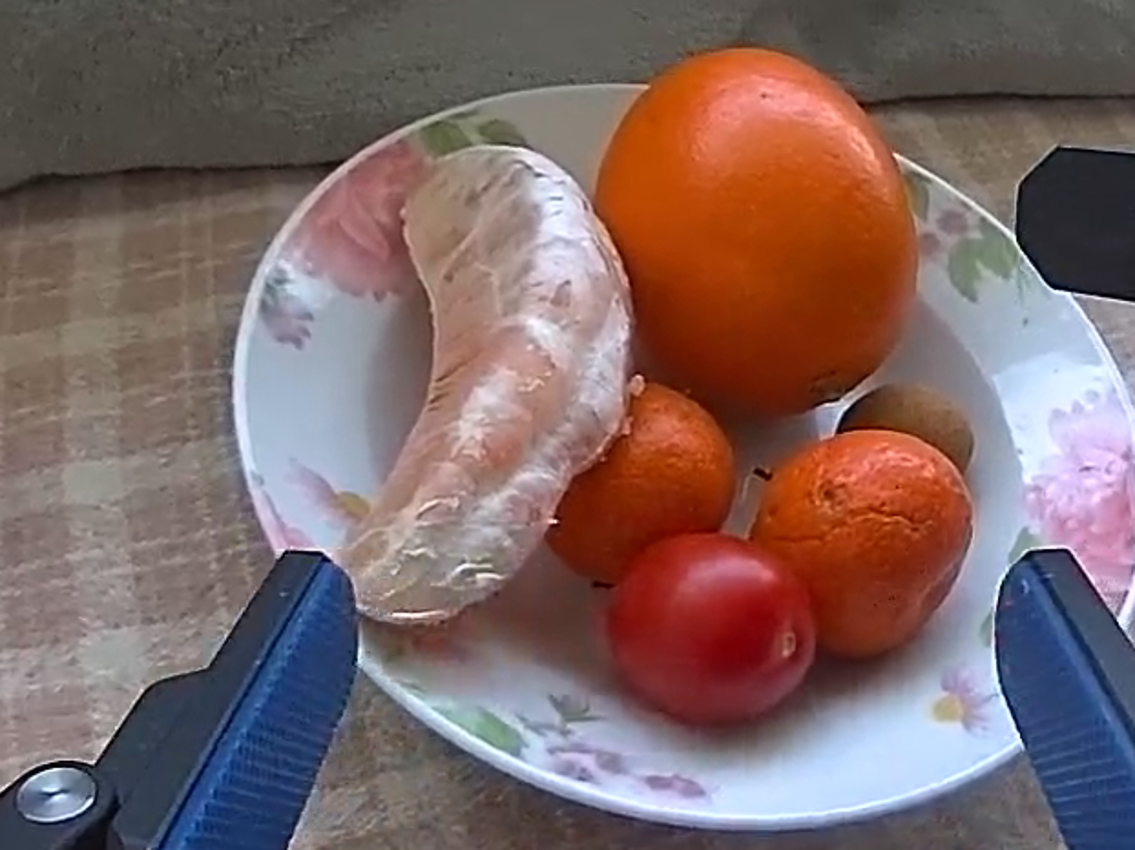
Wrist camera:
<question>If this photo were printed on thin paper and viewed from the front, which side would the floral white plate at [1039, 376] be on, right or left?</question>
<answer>right</answer>
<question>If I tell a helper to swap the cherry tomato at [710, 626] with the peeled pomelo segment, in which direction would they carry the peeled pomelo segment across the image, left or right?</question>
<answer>right</answer>
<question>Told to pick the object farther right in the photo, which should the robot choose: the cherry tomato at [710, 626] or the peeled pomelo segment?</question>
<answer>the cherry tomato</answer>
